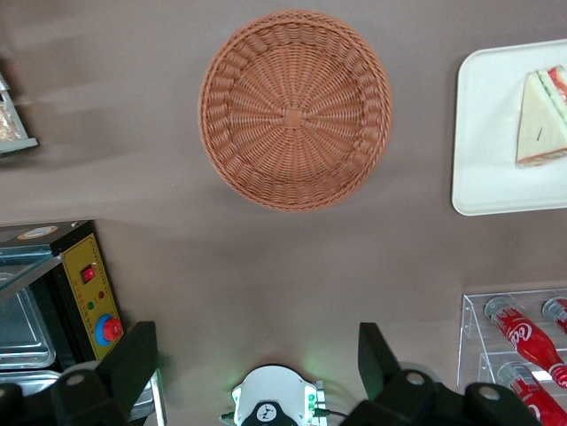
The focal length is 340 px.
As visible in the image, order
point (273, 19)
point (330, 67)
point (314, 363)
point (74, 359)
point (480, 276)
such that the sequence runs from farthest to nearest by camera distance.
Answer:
point (314, 363)
point (480, 276)
point (74, 359)
point (330, 67)
point (273, 19)

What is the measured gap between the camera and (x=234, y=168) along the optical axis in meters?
0.57

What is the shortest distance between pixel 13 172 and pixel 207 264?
0.39 m

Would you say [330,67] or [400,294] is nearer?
[330,67]

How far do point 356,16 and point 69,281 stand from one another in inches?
24.66

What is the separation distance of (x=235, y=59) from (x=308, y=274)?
0.40 metres

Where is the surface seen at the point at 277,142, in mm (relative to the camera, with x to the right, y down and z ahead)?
(-13, -125, 572)

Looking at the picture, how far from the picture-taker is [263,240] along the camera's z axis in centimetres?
64.9

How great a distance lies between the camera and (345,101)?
1.785 feet

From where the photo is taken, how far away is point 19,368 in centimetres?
64.5

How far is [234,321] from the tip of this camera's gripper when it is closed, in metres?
0.58

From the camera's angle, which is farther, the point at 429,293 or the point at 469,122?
the point at 429,293

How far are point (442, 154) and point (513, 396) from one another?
547 millimetres

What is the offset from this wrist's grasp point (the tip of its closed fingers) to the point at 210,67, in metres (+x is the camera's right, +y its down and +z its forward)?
(-0.097, -0.270, 0.332)

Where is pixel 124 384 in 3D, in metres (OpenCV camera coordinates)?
(-0.056, 0.058, 0.119)

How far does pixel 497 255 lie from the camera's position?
0.63m

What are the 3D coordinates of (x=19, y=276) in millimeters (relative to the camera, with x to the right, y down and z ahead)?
(-381, 84, 490)

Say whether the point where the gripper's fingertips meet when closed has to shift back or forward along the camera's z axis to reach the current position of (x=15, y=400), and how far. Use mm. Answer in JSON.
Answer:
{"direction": "back", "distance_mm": 65}

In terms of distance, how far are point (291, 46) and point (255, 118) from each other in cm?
12.1

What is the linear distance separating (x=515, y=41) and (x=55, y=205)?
83.1cm

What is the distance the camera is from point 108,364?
0.374 ft

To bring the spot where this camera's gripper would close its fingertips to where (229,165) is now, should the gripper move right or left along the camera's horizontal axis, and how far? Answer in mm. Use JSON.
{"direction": "left", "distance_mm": 81}

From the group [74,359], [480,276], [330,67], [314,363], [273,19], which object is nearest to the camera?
[273,19]

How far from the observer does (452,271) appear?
65.0 centimetres

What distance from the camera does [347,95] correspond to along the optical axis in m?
0.54

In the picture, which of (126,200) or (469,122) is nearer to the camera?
(469,122)

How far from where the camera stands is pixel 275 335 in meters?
0.72
